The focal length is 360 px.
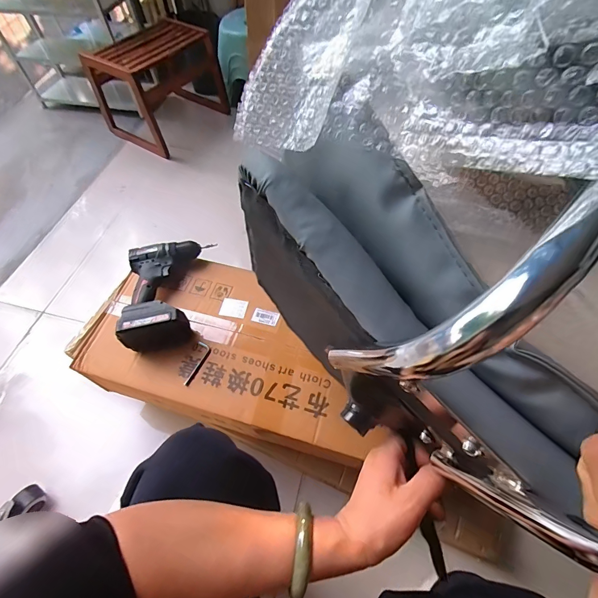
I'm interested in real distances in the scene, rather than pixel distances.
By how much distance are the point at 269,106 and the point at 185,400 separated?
1.725ft

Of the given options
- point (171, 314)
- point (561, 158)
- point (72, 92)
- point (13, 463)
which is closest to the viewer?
point (561, 158)

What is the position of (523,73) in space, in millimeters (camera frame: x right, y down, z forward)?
(85, -85, 135)

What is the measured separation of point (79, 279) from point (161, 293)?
1.909 feet

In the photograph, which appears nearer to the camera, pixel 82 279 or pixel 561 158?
pixel 561 158

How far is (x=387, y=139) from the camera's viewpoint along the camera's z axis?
184mm

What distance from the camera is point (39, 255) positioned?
3.722 ft

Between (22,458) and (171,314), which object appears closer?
(171,314)

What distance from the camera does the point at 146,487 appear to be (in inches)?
13.82

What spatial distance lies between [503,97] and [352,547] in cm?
31.4

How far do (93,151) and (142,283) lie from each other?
100.8cm

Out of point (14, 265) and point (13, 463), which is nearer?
point (13, 463)

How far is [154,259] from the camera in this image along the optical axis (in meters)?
0.723

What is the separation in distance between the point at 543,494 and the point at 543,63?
0.211m

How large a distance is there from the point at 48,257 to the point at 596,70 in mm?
1398

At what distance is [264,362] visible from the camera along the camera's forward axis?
637 mm

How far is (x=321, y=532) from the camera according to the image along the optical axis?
29.0cm

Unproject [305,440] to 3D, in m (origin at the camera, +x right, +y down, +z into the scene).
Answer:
(0.010, 0.231, 0.581)

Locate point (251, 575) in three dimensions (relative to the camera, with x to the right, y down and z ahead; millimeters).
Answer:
(-36, 207, 266)

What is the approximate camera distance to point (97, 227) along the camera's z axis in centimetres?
129.8

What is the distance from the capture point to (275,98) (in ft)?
0.786

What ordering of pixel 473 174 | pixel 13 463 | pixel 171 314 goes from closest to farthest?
pixel 473 174, pixel 171 314, pixel 13 463

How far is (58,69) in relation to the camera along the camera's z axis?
1798 mm
